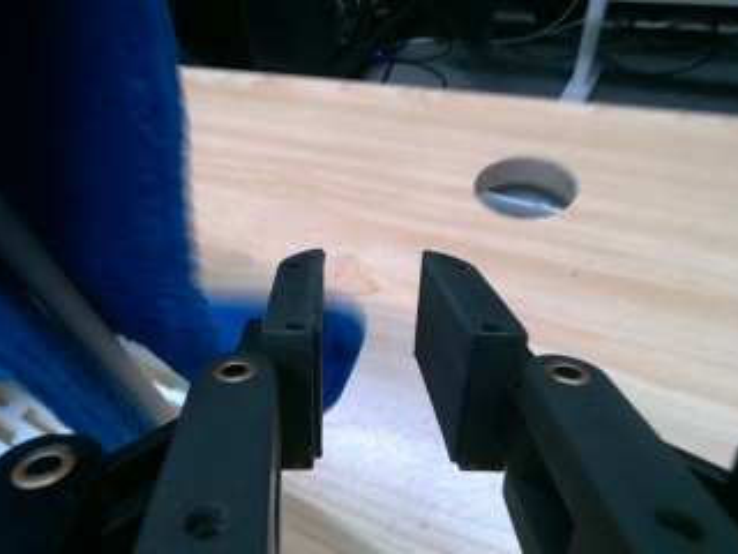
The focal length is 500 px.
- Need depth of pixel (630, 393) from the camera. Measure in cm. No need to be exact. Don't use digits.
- Eighteen centimetres
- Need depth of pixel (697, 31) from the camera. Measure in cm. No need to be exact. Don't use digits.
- One hundred fifty-nine centimetres
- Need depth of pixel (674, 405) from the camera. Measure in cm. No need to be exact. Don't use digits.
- Eighteen centimetres
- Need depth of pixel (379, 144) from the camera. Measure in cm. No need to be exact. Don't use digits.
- Thirty-one centimetres
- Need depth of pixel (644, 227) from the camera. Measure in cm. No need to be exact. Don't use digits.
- Twenty-four centimetres
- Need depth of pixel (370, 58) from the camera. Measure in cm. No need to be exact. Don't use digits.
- One hundred sixty-four centimetres
